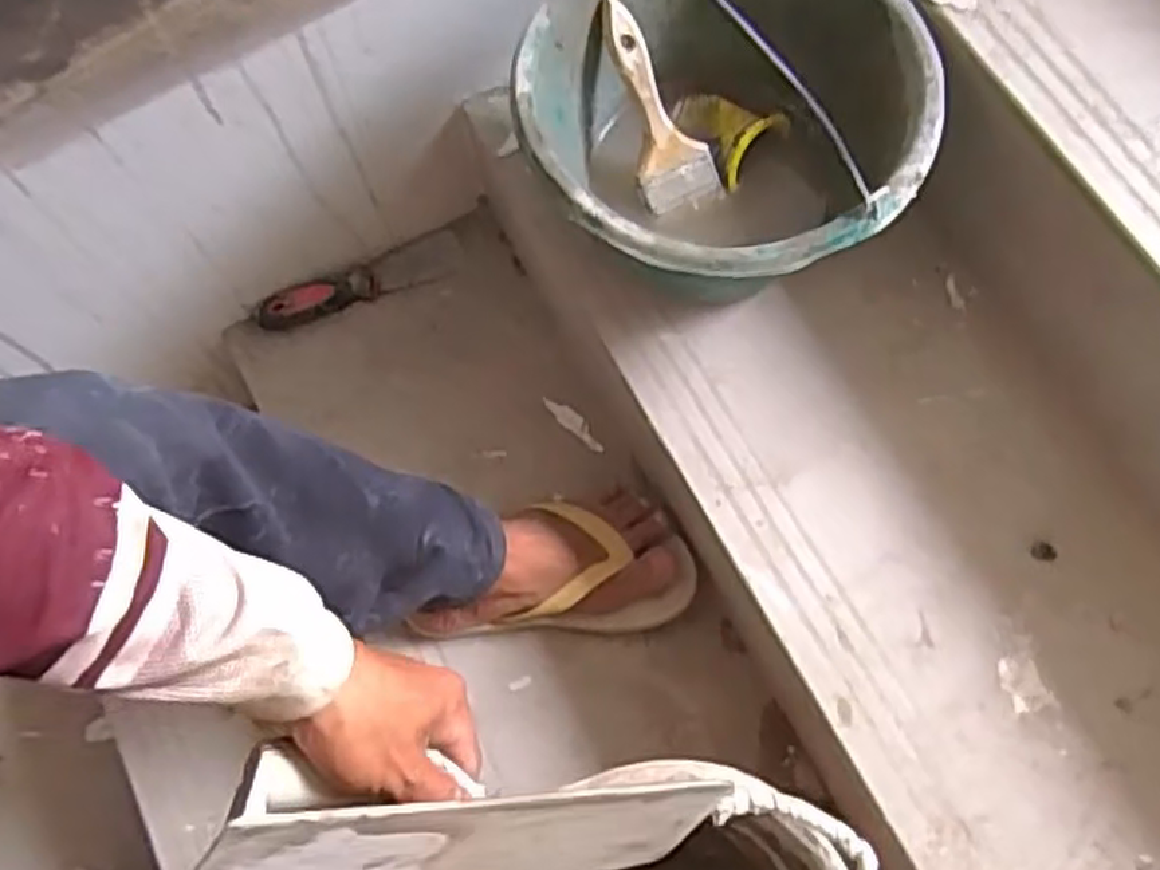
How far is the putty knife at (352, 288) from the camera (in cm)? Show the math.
Opposite edges: (245, 325), (458, 247)
Real size across the view: about 21.7 cm
Size in pixels = sqrt((458 - 245)^2 + (325 - 247)^2) = 227 px
Focal length: about 1010 px
Distance from the camera = focal length * real size / size in pixels = 1010 * 21.7 / 227 = 96.6 cm
